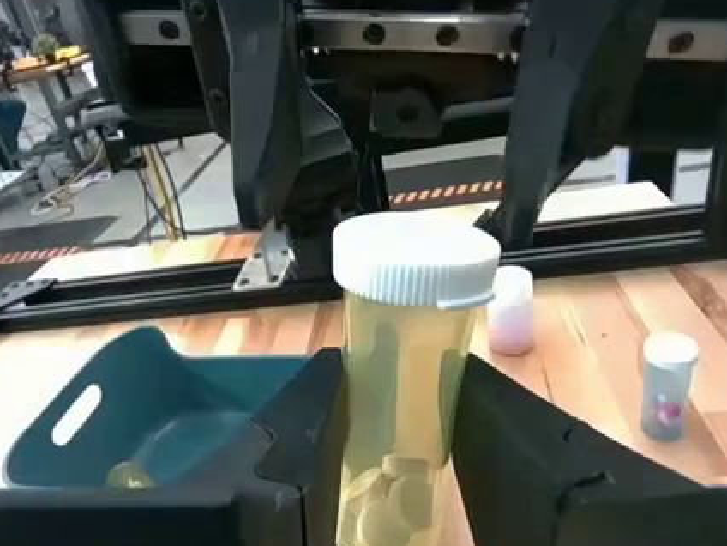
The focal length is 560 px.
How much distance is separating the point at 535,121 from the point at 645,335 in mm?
354

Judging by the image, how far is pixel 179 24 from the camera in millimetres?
157

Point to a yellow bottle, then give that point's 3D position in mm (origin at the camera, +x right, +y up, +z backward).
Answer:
[403, 411], at (6, -22, -90)

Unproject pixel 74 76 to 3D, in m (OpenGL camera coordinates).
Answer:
(-2.103, 1.428, -3.954)

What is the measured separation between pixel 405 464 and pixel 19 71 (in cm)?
435.6

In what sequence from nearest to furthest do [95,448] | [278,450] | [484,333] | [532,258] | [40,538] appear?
[40,538] → [278,450] → [95,448] → [484,333] → [532,258]

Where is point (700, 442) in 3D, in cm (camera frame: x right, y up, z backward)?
(19.2, -9.7, -32.0)

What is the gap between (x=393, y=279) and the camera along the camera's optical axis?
8.0 cm

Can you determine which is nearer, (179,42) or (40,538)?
(40,538)

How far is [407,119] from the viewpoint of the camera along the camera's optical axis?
171mm

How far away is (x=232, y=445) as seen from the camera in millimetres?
68

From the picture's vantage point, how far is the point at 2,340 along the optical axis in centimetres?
55.4

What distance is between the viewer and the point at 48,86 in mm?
3799

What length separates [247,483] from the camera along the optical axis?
0.058m

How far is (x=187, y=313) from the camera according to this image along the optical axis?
1.772 ft

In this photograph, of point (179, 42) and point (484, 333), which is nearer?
point (179, 42)

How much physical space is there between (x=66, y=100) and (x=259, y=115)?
14.615 feet

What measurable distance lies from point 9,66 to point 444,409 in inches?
173.45
